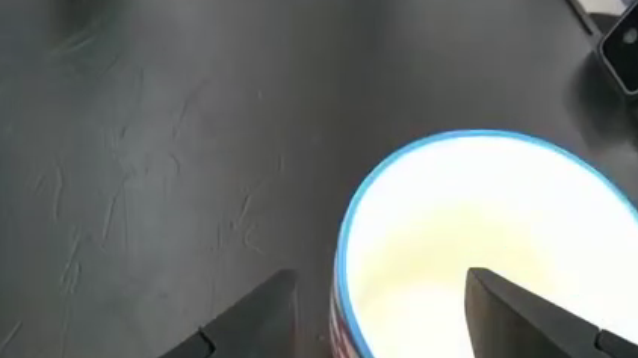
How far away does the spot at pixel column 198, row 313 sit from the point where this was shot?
8.4 inches or so.

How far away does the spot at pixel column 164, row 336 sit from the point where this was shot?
8.2 inches or so.

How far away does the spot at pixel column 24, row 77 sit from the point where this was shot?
10.8 inches or so.

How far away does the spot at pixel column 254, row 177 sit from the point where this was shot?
9.9 inches or so.

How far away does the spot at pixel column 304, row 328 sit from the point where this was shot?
8.4 inches or so.

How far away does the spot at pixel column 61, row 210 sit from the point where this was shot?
9.3 inches or so.

